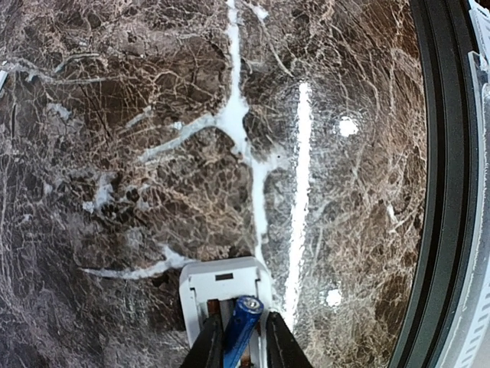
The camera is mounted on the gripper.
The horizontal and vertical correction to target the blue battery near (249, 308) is 0.2 centimetres to the right and 0.7 centimetres up.
